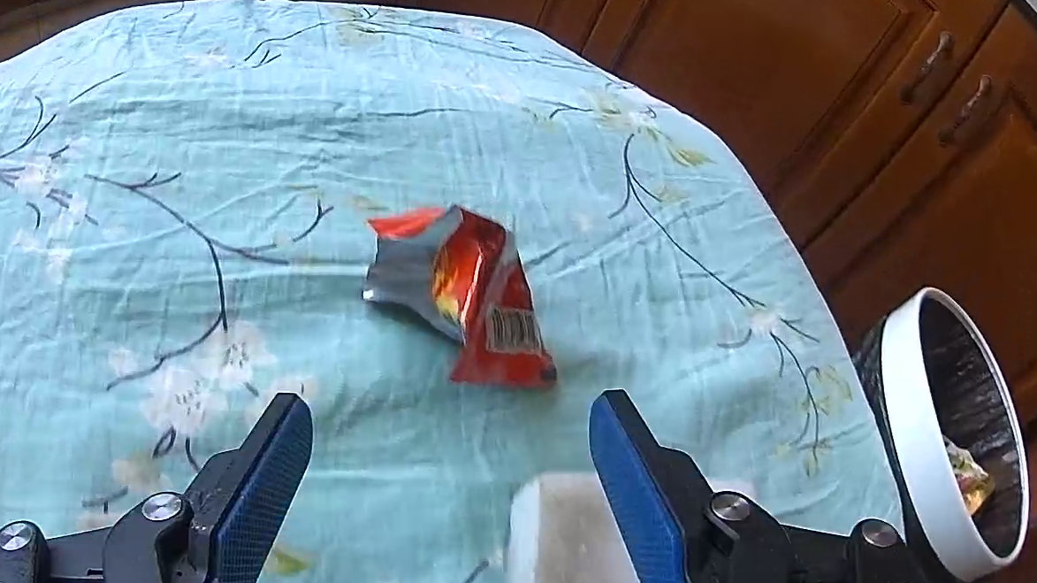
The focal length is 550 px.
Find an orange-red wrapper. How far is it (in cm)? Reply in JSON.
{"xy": [452, 265], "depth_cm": 15.4}
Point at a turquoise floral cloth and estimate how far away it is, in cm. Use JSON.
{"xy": [49, 281], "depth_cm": 16.1}
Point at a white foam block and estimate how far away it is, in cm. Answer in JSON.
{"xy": [569, 577], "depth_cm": 12.4}
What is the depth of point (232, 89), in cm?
24.2
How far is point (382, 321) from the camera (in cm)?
19.1
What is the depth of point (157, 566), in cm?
6.0
